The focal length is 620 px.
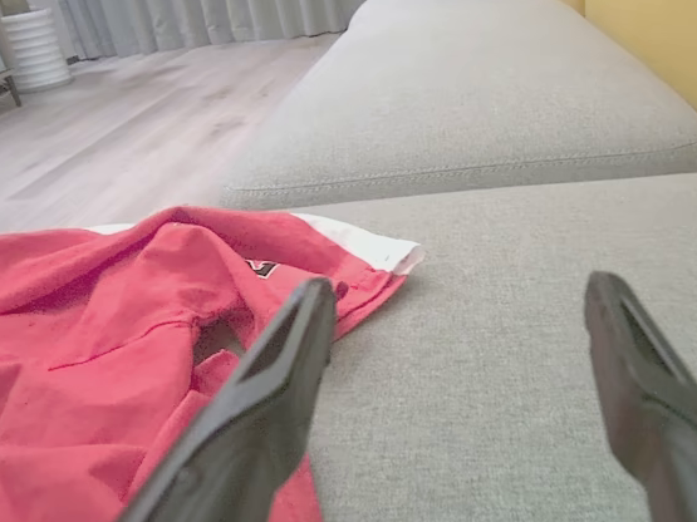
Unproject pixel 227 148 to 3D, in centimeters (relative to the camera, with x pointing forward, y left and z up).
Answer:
(194.3, 35.5, 34.1)

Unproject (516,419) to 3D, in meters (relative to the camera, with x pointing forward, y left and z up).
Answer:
(0.240, -0.067, -0.063)

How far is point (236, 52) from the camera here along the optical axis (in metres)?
3.525

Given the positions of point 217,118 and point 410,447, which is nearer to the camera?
point 410,447

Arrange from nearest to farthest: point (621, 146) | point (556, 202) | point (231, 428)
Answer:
point (231, 428) < point (556, 202) < point (621, 146)

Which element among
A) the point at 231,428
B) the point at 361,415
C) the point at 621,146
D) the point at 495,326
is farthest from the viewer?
the point at 621,146

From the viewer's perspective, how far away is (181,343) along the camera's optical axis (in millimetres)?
275

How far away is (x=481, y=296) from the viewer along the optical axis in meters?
0.315

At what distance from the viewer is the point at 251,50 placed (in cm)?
353.6

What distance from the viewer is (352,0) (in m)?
3.605

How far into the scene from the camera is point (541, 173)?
0.605 meters

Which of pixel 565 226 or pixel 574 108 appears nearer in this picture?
pixel 565 226

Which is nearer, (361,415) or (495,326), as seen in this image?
(361,415)

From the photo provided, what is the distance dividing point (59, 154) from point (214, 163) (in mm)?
650

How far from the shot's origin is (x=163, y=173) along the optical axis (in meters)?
1.834

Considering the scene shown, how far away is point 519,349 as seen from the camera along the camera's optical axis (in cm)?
27.5

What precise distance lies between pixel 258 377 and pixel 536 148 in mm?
566

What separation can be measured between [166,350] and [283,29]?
12.339 ft

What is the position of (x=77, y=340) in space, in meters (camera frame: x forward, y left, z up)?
(0.302, 0.120, -0.036)

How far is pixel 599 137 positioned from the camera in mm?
600

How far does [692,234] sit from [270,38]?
3.734 metres

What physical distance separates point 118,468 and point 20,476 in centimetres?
3.3
